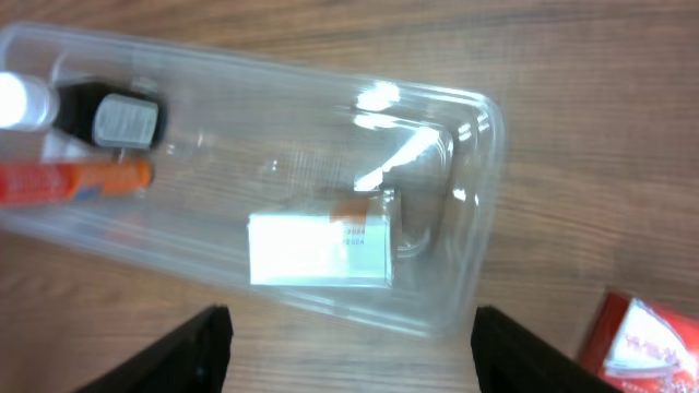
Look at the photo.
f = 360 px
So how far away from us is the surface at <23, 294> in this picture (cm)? 36.4 cm.
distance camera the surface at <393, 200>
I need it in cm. 28.6 cm.
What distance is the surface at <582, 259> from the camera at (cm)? 26.9 cm.
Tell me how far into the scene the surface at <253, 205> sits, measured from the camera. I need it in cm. 31.1 cm.
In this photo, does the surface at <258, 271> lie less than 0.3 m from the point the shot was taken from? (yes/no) Yes.
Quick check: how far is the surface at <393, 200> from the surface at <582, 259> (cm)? 15.0 cm.
